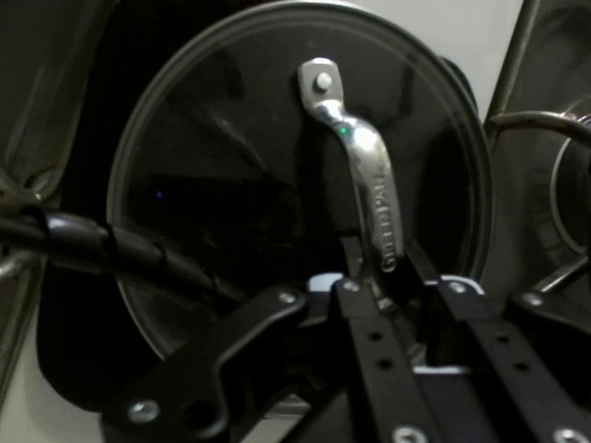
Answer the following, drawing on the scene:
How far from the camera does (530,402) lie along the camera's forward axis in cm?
7.6

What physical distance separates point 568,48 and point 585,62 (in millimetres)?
17

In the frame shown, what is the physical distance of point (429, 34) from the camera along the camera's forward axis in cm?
21.6

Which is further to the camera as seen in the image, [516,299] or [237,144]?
[237,144]

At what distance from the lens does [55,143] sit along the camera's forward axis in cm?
17.5

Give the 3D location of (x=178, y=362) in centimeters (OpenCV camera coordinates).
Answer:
(-2.5, 3.0, 9.5)

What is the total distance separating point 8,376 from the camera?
175mm

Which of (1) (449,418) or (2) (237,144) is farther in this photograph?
(2) (237,144)

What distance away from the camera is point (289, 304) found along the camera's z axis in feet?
0.38

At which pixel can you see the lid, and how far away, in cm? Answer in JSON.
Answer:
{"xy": [263, 185], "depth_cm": 18.5}

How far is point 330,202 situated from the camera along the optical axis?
19.0 centimetres

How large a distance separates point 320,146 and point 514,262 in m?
0.16

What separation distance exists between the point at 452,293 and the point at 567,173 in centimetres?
19.1

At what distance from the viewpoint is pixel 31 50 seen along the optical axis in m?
0.17

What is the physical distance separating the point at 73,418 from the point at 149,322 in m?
0.06

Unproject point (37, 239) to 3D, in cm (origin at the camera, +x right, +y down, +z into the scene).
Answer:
(-6.6, 0.5, 11.6)

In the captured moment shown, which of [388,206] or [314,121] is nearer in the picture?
[388,206]

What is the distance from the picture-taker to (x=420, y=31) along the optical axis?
0.21 meters
